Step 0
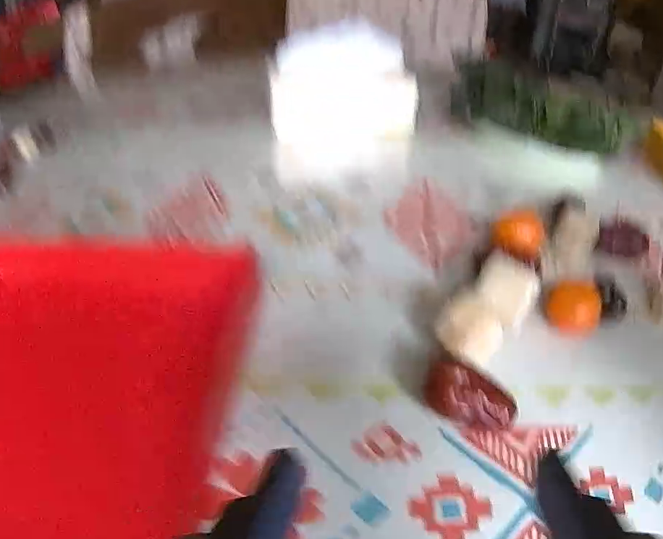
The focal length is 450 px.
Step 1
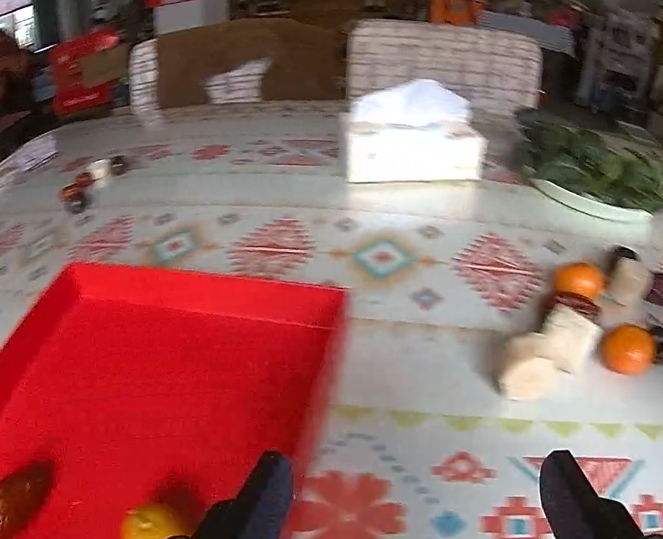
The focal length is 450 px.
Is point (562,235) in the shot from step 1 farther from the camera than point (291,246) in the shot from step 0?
Yep.
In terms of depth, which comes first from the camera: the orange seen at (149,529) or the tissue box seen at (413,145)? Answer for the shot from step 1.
The orange.
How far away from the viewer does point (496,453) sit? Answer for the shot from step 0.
0.184 m.
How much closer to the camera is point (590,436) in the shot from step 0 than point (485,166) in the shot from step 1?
0.307 m.
